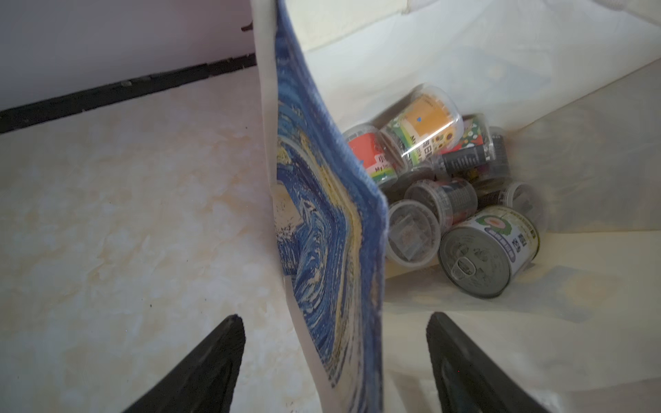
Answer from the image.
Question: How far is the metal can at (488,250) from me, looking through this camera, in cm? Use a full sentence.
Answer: From where the picture was taken, the metal can at (488,250) is about 23.6 cm away.

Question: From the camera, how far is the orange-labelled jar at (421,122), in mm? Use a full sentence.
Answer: The orange-labelled jar at (421,122) is at a depth of 227 mm.

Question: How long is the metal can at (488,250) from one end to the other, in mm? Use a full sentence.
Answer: The actual length of the metal can at (488,250) is close to 109 mm.

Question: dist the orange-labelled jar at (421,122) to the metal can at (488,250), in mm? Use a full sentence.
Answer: Measured in 3D, the distance from the orange-labelled jar at (421,122) to the metal can at (488,250) is 140 mm.

